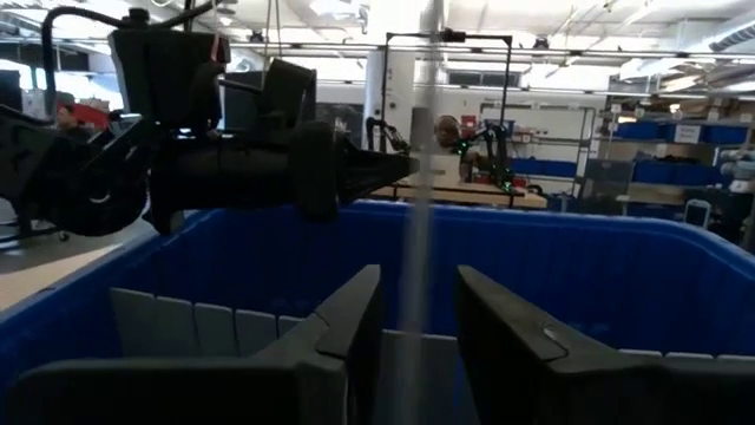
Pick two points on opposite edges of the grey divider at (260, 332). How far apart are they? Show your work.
True size ≈ 2.8 cm
Edges: (236, 332), (275, 332)
Size in the image = 275 − 236 = 39 px
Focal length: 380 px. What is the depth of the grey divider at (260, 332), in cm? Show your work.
Distance = focal length × true size / size in the image = 380 × 2.8 / 39 = 27.3 cm
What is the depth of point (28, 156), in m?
0.220
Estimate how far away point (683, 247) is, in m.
0.402
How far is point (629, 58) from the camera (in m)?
4.862
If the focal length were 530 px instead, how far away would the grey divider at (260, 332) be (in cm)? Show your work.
Distance = focal length × true size / size in the image = 530 × 2.8 / 39 = 38.1 cm
